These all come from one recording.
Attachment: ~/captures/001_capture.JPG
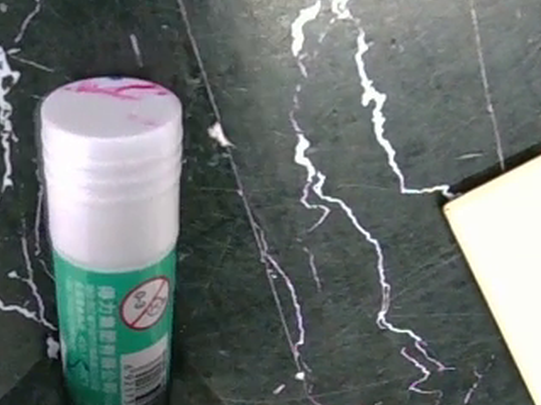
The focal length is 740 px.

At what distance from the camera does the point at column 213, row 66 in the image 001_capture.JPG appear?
About 112 millimetres
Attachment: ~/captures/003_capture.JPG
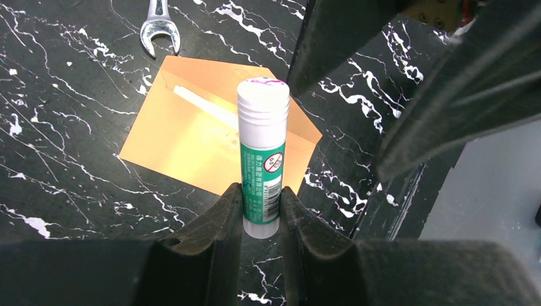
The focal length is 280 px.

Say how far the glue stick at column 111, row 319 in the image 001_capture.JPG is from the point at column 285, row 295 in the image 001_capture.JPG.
About 40 millimetres
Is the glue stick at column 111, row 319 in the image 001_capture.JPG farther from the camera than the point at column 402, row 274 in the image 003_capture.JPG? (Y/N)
Y
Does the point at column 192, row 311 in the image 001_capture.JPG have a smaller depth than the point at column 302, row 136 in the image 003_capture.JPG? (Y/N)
Y
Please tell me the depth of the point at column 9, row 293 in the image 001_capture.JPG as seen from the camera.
About 128 millimetres
